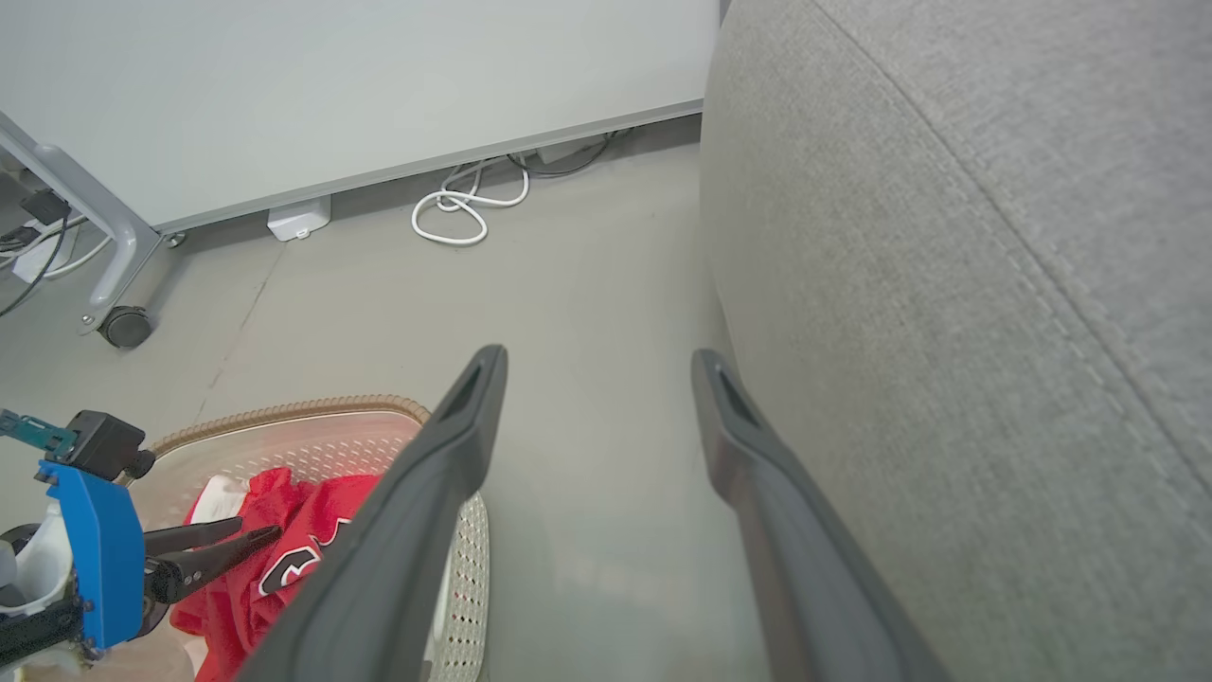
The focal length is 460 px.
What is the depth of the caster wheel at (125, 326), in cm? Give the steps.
Actual size ≈ 6.5 cm
Edges: (110, 342), (143, 309)
Size in the image = √((143 − 110)² + (342 − 309)²) = 47 px
Depth = focal length × actual size / size in the image = 460 × 6.5 / 47 = 63.6 cm
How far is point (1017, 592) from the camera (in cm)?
10.1
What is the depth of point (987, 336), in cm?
11.7
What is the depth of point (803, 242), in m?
0.197
